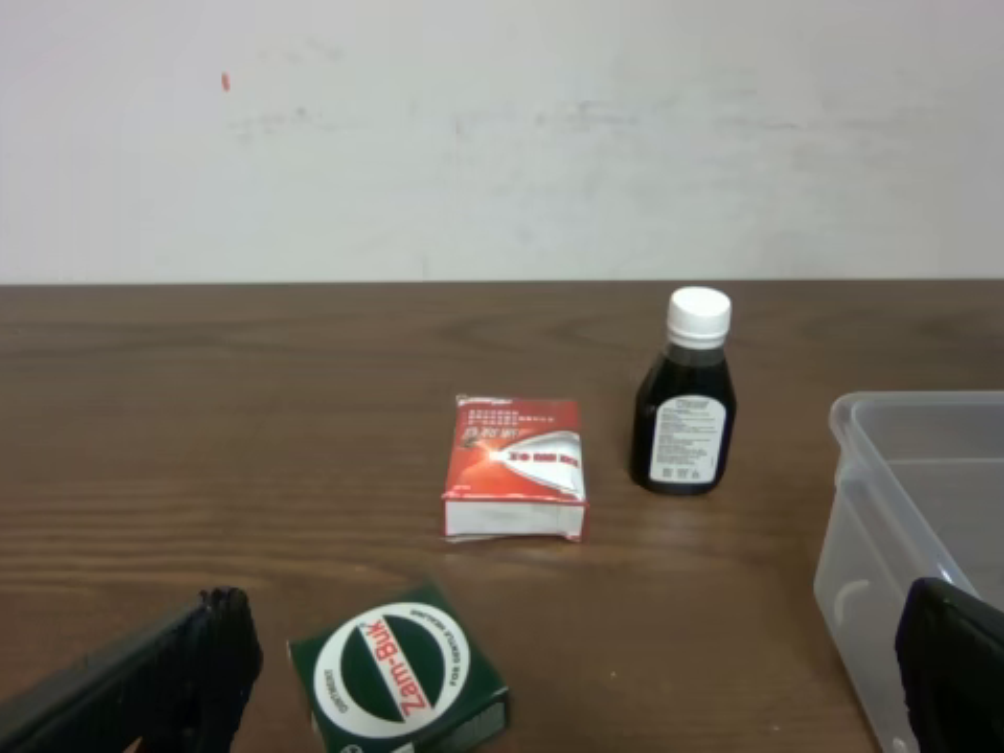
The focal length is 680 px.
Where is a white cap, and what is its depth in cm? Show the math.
Pixel: (697, 306)
Endpoints: (699, 287), (699, 348)
Size in the image = 348 - 287 = 61 px
Actual size ≈ 3.1 cm
Distance from the camera = focal length · actual size / size in the image = 680 · 3.1 / 61 = 34.6 cm
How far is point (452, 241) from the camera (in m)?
0.587
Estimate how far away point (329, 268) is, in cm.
59.0
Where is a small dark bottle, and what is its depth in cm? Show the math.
Pixel: (685, 398)
Endpoints: (676, 494), (699, 286)
Size in the image = √((699 - 676)² + (494 - 286)²) = 209 px
Actual size ≈ 11.4 cm
Distance from the camera = focal length · actual size / size in the image = 680 · 11.4 / 209 = 37.1 cm
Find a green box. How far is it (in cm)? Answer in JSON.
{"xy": [400, 680], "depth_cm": 24.2}
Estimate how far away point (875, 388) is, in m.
0.478
